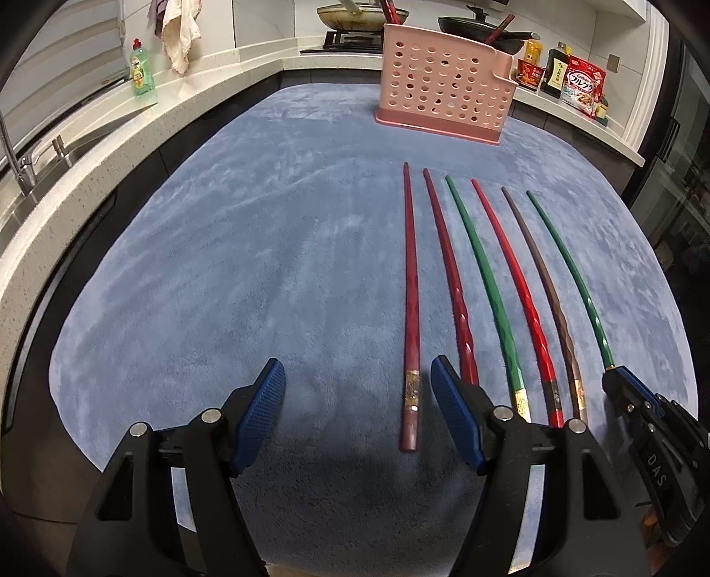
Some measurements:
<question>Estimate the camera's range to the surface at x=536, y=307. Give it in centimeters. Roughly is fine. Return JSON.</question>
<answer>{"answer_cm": 16}</answer>
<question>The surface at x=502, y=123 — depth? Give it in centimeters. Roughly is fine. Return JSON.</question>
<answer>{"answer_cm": 30}</answer>
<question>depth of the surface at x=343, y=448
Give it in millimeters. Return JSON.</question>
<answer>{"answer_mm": 110}</answer>
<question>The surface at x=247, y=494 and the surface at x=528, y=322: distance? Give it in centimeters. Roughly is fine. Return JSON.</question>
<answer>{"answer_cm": 19}</answer>
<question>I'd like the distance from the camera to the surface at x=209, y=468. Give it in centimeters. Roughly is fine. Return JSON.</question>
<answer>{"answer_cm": 5}</answer>
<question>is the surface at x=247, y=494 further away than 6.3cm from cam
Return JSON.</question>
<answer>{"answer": true}</answer>
